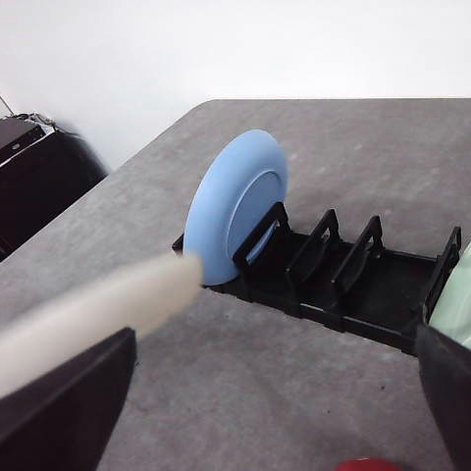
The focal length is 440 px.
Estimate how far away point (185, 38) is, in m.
1.009
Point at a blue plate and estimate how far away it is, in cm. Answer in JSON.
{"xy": [244, 181], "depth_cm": 47.5}
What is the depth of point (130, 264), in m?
0.705
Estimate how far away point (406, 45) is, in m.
0.736
